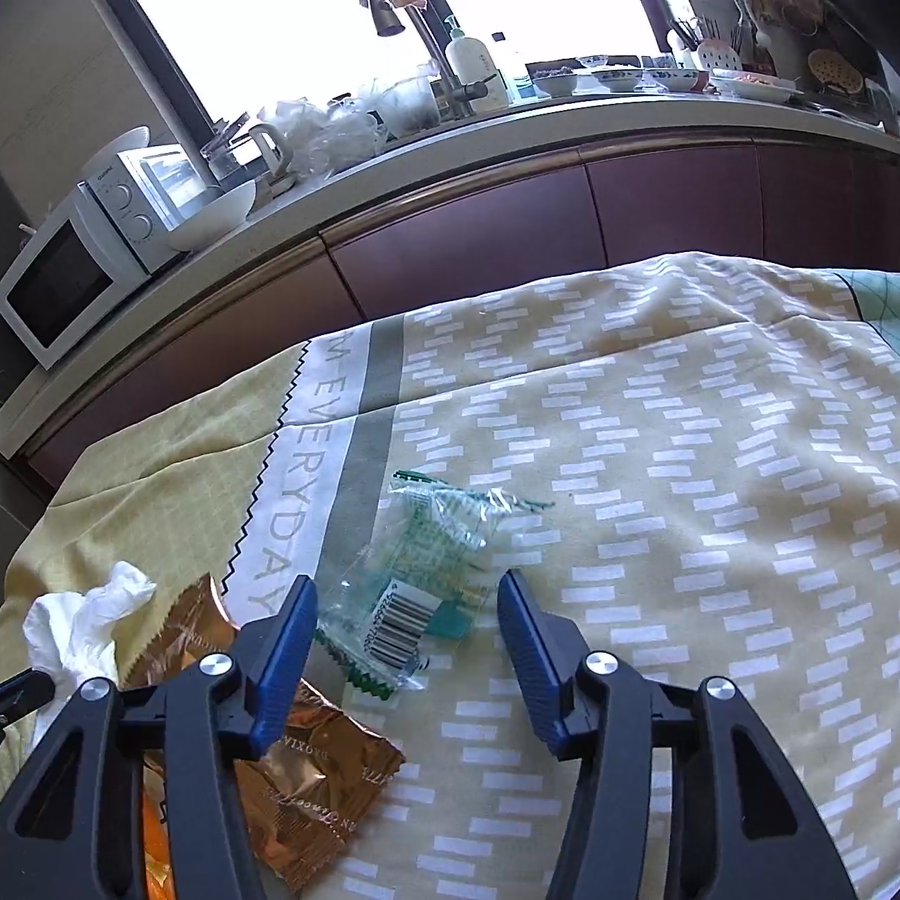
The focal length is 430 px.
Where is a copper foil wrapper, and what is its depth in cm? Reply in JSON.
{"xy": [306, 795], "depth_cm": 9.7}
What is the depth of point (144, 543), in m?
0.23
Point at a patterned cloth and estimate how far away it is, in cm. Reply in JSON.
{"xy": [741, 460], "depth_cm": 11.2}
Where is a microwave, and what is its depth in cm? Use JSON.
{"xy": [98, 245], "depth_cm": 50.4}
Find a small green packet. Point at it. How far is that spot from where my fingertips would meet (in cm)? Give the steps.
Where the fingertips would meet: at (407, 597), depth ≈ 12.9 cm
Small green packet: at (426, 576), depth ≈ 13.1 cm
Forward = object depth - fingertip depth = 13.1 - 12.9 = 0.2 cm
Right of the fingertips ≈ 0.6 cm
Down from the fingertips ≈ -0.6 cm
Straight-line distance = √(forward² + right² + down²) = √(0.2² + 0.6² + (-0.6)²) = 0.9 cm
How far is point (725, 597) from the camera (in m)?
0.09
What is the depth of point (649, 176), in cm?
38.0
